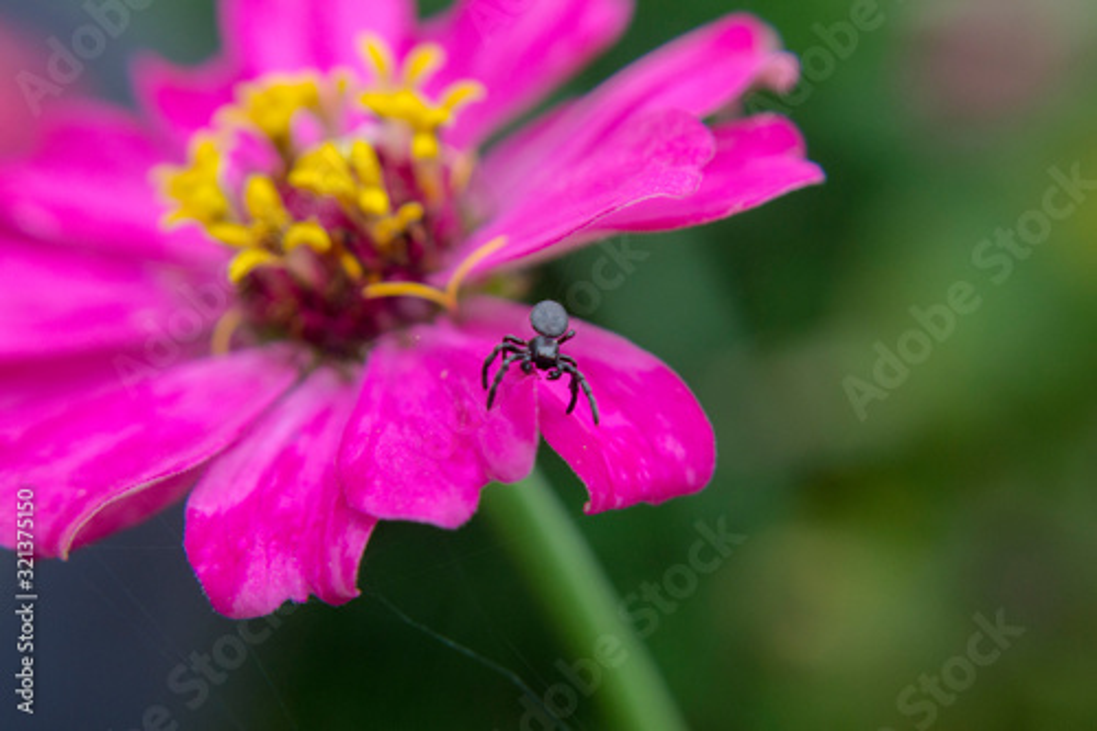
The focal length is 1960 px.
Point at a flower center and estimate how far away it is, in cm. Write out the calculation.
Position in the image: (330, 200)
Opposite edges: (216, 345), (439, 51)
Apparent size = sqrt((439 - 216)^2 + (345 - 51)^2) = 369 px
Actual size ≈ 2.5 cm
Depth = focal length * actual size / apparent size = 1960 * 2.5 / 369 = 13.3 cm
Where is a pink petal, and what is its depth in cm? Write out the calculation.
Position in the image: (648, 91)
Opposite edges: (483, 178), (775, 36)
Apparent size = sqrt((775 - 483)^2 + (178 - 36)^2) = 325 px
Actual size ≈ 2.1 cm
Depth = focal length * actual size / apparent size = 1960 * 2.1 / 325 = 12.7 cm
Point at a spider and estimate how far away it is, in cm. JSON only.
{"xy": [543, 354], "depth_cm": 10.7}
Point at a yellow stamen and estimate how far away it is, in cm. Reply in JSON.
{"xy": [431, 290], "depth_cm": 12.1}
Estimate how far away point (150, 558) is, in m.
0.155
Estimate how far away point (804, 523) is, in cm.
14.5
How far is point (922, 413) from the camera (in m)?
0.144
